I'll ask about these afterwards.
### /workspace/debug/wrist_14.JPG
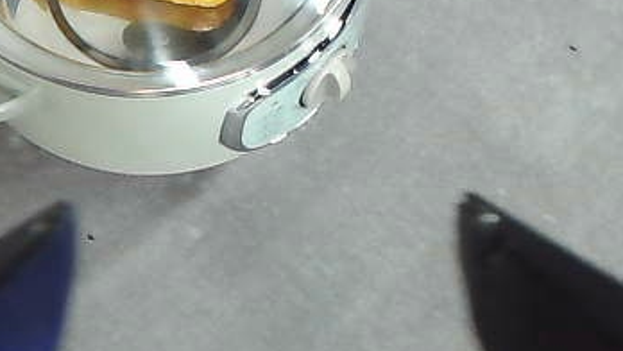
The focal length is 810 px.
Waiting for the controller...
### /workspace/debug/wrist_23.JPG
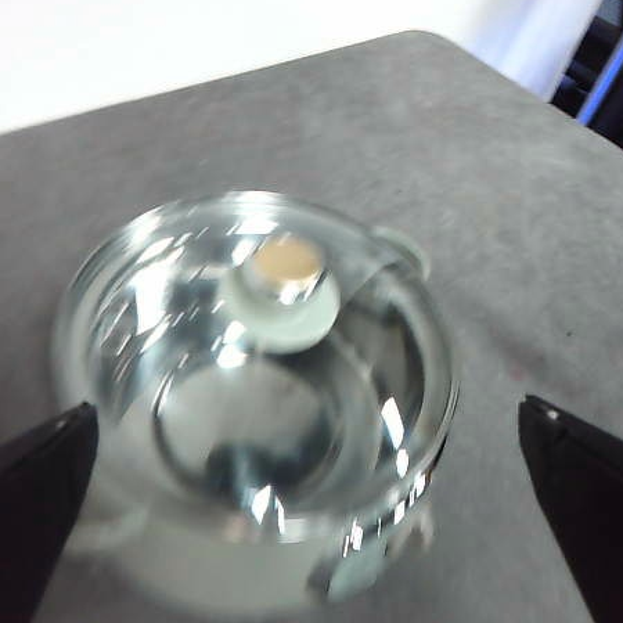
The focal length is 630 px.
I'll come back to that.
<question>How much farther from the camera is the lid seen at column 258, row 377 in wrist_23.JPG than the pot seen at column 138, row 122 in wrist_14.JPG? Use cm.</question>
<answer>11.3 cm</answer>
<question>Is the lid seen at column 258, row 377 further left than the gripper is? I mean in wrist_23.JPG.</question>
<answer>yep</answer>
